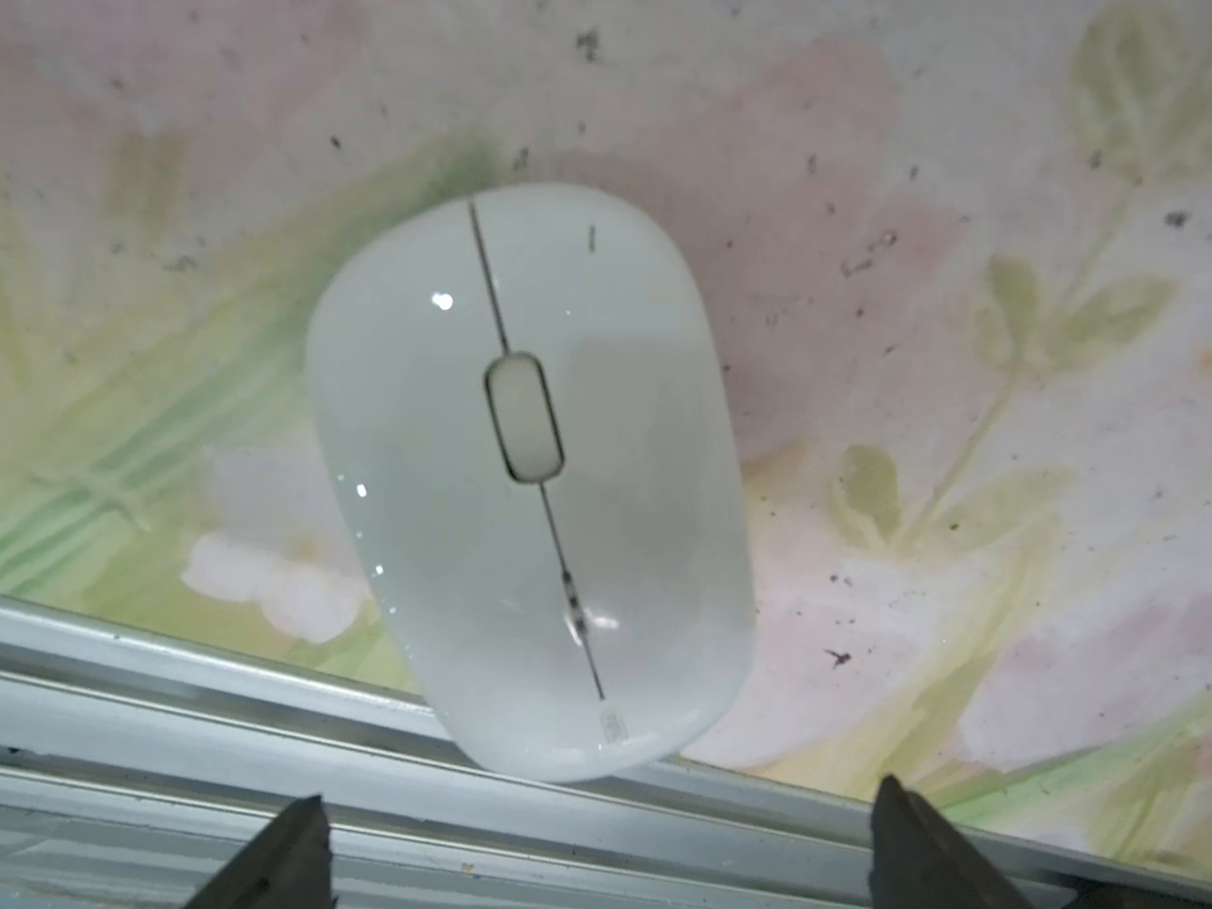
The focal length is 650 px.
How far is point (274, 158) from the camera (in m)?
0.087
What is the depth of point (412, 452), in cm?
8.6
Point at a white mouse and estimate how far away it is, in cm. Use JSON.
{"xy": [517, 399], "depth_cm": 8.5}
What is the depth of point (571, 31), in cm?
8.4
